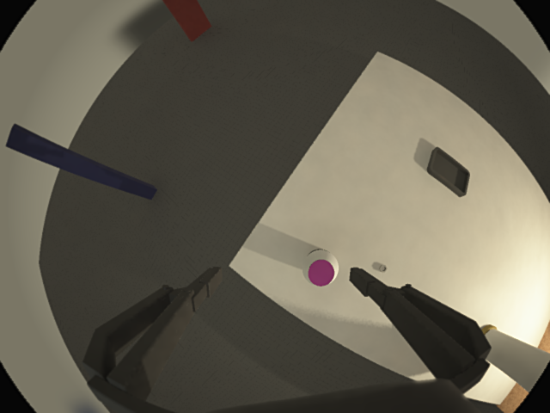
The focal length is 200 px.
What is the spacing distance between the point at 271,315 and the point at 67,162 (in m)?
1.34

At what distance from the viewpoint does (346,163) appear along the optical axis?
36.8 cm

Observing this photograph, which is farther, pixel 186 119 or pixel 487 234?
pixel 186 119

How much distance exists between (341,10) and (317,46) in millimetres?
942

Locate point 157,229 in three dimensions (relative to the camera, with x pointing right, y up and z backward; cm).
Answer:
(-81.6, -15.8, -119.0)

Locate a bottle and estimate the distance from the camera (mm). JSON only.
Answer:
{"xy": [320, 268], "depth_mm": 206}

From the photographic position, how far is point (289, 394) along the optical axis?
0.81 meters

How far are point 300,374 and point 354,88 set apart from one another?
133.0 cm

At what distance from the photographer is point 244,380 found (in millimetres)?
875

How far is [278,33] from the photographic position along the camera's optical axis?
136.0cm

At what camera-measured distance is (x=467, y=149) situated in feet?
1.00

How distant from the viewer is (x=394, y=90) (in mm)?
374

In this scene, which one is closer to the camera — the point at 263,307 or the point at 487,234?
the point at 487,234

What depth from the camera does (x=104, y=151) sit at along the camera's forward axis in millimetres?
1586

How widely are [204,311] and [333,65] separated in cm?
188.9

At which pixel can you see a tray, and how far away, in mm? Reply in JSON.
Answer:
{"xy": [449, 172], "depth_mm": 310}

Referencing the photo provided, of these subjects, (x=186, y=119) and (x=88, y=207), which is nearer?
(x=186, y=119)

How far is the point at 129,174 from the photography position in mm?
1374

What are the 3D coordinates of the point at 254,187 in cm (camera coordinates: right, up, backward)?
(-11.3, 10.8, -109.2)
